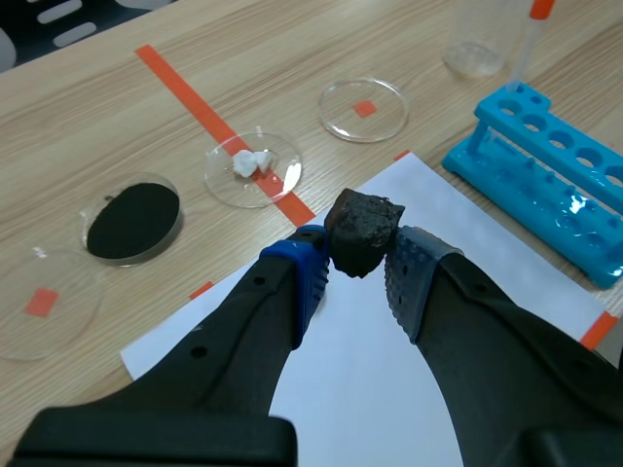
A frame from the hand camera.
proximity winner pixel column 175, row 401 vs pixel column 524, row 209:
Pixel column 175, row 401
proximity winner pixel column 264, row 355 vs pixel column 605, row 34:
Pixel column 264, row 355
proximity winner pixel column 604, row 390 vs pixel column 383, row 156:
Pixel column 604, row 390
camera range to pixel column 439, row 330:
10.4 cm
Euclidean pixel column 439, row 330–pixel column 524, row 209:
24.4 cm
